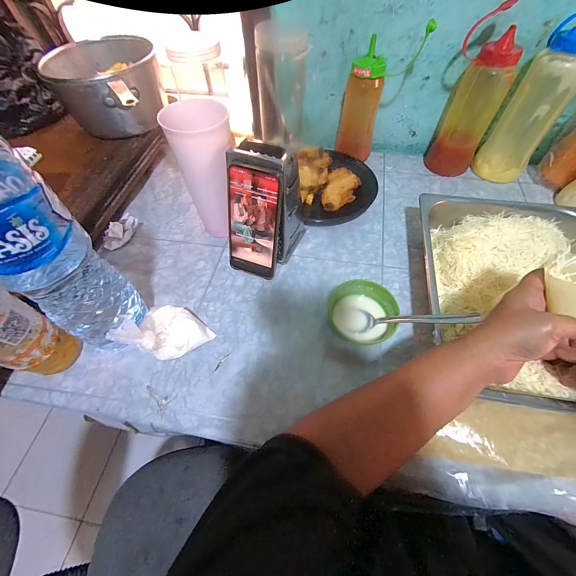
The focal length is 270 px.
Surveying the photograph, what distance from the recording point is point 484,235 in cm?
40.3

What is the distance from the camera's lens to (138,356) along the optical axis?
37.4cm

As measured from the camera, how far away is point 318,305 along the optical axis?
16.20 inches

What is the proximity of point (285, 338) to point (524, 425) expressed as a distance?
292 millimetres

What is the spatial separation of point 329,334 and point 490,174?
0.492 meters

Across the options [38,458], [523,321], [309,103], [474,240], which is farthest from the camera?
[38,458]

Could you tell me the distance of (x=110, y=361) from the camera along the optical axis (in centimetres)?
37.1

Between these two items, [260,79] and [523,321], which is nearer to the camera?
[523,321]

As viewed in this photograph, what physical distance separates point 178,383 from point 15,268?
8.19 inches

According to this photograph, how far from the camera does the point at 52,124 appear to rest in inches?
21.08

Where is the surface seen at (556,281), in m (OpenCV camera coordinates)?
(0.254, -0.006, 0.257)

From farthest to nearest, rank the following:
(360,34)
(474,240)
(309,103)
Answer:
(309,103) > (360,34) > (474,240)

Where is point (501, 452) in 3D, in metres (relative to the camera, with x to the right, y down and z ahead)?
(0.236, 0.181, 0.299)

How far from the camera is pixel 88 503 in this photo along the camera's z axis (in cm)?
89.6

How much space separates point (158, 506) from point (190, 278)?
50.1cm

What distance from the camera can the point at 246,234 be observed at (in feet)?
1.320

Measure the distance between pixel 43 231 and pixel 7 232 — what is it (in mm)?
22

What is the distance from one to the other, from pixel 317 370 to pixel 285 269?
17.2cm

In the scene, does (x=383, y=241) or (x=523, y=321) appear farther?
(x=383, y=241)

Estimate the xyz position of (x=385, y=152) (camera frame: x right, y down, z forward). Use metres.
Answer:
(0.225, -0.312, 0.625)

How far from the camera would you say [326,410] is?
267mm

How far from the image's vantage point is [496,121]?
0.525 metres

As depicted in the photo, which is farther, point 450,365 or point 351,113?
point 351,113
